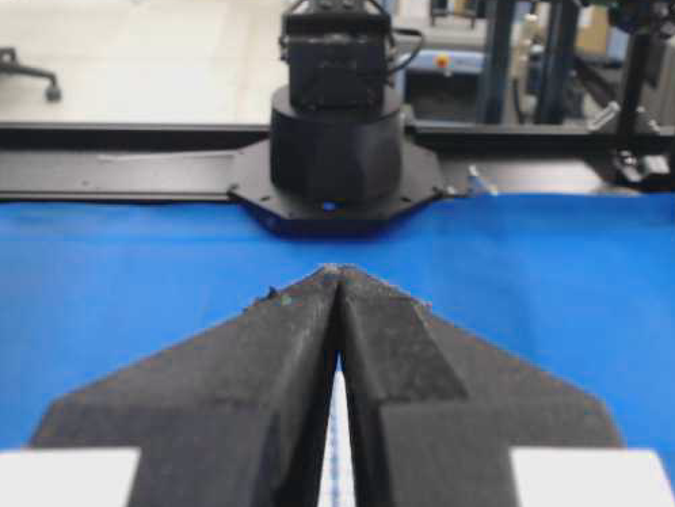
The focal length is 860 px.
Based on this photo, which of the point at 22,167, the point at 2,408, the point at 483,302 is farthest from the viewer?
the point at 22,167

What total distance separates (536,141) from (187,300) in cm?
44.1

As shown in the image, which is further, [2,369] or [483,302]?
[483,302]

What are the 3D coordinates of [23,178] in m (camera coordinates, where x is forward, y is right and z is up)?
(0.837, -0.308, 0.074)

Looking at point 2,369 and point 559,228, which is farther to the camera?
point 559,228

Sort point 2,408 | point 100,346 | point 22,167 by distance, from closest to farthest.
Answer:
point 2,408, point 100,346, point 22,167

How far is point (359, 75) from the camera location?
70.1 cm

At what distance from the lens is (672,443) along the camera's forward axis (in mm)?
96

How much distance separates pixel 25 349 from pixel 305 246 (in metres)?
0.608

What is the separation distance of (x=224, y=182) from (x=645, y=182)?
407mm

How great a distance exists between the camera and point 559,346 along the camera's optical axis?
5.27 inches

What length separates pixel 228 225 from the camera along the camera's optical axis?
751mm

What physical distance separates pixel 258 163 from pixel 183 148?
4.88 inches

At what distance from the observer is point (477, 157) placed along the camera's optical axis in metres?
0.896

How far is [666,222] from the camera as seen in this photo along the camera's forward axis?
75.2cm

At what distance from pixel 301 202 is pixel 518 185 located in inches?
9.10

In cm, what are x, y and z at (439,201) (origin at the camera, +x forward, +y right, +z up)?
(78.2, 9.4, 4.8)

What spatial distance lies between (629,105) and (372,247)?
33.7 centimetres

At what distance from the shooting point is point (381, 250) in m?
0.709

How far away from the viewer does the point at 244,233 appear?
0.739 meters

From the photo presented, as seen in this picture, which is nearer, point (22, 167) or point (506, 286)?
point (506, 286)

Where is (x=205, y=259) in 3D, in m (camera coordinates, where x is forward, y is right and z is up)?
(0.701, -0.108, -0.005)

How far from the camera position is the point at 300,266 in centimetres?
69.0
